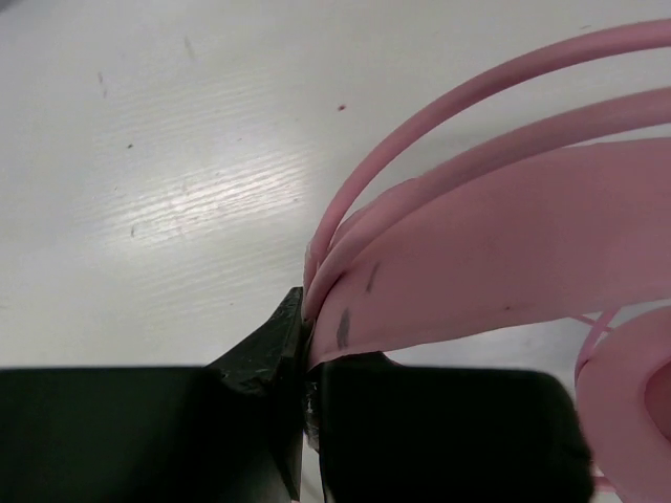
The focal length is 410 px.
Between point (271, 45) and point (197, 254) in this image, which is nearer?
point (271, 45)

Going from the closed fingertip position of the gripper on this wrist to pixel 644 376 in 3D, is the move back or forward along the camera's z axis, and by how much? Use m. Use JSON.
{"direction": "forward", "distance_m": 0.021}

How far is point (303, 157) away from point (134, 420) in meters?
0.27

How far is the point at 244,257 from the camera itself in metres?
0.30

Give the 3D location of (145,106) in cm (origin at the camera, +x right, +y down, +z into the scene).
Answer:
(-13.1, -10.3, 28.1)

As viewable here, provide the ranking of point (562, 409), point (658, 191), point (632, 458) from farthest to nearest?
point (632, 458), point (658, 191), point (562, 409)

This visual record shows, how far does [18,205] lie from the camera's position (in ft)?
0.95

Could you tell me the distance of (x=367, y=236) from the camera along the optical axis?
0.10 m

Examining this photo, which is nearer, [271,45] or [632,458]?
[632,458]

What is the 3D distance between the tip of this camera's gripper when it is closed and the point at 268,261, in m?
0.16

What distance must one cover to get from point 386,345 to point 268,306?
0.761 ft

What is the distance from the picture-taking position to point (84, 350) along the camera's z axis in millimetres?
308

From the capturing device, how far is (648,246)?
7.3 cm

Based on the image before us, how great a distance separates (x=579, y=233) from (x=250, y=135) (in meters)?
0.25

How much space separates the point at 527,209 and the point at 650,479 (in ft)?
0.46

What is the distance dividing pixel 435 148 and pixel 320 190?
8.7 cm

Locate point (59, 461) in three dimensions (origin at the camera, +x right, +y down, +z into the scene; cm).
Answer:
(-2.0, 1.5, 3.0)

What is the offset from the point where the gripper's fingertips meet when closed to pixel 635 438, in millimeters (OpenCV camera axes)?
(125, 56, 12)

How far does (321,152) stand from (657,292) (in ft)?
0.80

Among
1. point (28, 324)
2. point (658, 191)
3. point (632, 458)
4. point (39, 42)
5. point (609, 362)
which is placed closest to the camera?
point (658, 191)

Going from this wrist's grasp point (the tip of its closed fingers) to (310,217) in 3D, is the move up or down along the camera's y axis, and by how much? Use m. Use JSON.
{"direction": "up", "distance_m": 0.044}

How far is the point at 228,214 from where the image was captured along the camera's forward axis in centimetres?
29.5

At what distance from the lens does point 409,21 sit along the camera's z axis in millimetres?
277

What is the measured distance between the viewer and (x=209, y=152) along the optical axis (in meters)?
0.29

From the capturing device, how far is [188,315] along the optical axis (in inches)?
12.06

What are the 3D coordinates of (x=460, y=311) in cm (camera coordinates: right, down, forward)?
(2.4, 1.1, 7.9)

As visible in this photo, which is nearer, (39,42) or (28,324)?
(39,42)
